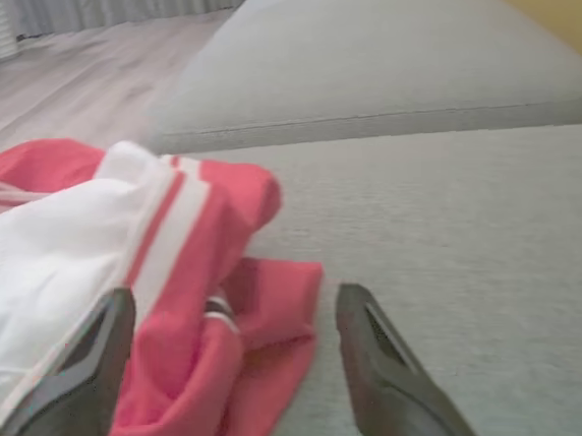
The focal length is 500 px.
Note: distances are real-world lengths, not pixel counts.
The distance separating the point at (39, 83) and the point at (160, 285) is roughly 102.6 inches.
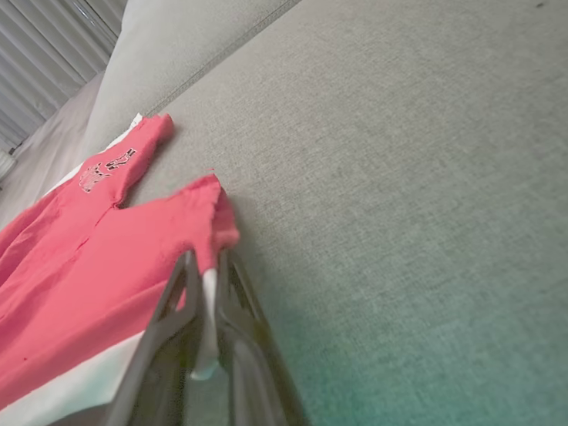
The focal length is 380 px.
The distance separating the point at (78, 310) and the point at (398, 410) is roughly 5.7 inches.
